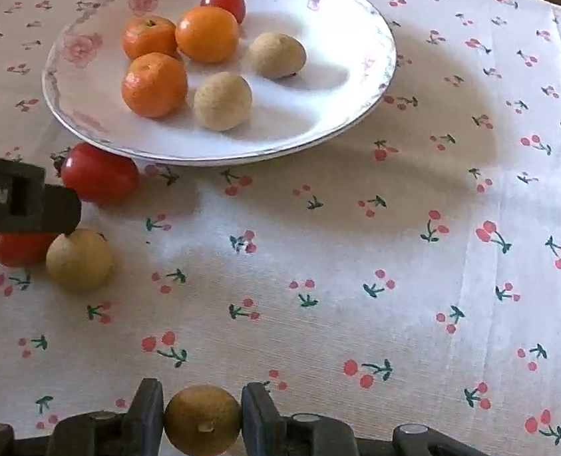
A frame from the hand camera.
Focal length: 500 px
quick check: the brown fruit seen at (203, 420) or the white flowered plate seen at (354, 14) closer to cam?
Answer: brown fruit
What is the direct line distance between the brown fruit seen at (203, 420) and the cherry-print cloth seen at (426, 249)? (Unit: centimetres) Number only.
Answer: 13.1
Is the spot at (317, 251) out past 9.9 cm from the camera? Yes or no?
Answer: Yes
Looking at this photo, is the spot at (195, 449) or the spot at (80, 305) farther from where the picture was taken?
Answer: spot at (80, 305)
Is the cherry-print cloth seen at (426, 249) more remote from the camera than the spot at (421, 379)? Yes or no?
Answer: Yes
Any idea how far the white flowered plate seen at (354, 14) is from the spot at (421, 379)? (Unit: centimetres) Number only.
Answer: 19.9
Depth to the spot at (242, 45), please. (Unit: centimetres) Number only.
Answer: 27.9
Give the 3D distance separating the spot at (195, 449) and the spot at (242, 45). (Unit: centimetres) Number only.
Answer: 22.8
